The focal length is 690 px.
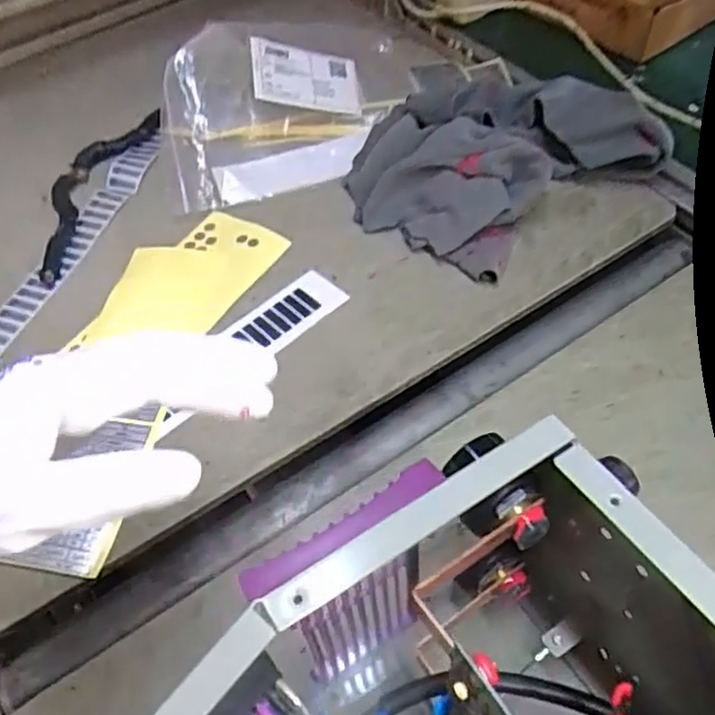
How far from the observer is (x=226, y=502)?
17.81 inches

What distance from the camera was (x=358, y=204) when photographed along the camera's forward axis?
613 millimetres

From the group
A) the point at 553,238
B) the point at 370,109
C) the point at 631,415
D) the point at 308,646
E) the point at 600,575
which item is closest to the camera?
the point at 308,646

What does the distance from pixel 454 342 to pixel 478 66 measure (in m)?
0.40

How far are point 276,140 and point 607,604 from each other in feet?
1.68

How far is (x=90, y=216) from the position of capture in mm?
619

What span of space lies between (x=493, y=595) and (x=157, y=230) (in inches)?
16.03

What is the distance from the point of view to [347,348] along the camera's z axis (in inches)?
20.36

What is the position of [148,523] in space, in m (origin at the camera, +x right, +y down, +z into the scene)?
(-0.129, 0.103, 0.430)

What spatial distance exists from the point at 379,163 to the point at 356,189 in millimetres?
32

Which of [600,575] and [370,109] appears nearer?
[600,575]

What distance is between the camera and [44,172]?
2.476 ft

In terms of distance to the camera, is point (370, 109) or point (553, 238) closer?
point (553, 238)

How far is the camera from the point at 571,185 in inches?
24.97

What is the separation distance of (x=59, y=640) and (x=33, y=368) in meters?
0.23

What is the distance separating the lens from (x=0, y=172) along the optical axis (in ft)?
2.44

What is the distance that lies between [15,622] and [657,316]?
487mm

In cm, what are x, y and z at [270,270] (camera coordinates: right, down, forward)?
(-7.2, -7.2, 57.5)

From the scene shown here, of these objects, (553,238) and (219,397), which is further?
(553,238)

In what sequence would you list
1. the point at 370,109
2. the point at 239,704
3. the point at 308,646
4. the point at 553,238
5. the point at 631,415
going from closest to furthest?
the point at 239,704, the point at 308,646, the point at 631,415, the point at 553,238, the point at 370,109

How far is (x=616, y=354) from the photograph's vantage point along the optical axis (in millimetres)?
509

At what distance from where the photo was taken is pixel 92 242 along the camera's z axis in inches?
23.75

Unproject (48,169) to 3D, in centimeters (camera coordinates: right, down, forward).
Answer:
(-33.5, -20.4, 75.4)
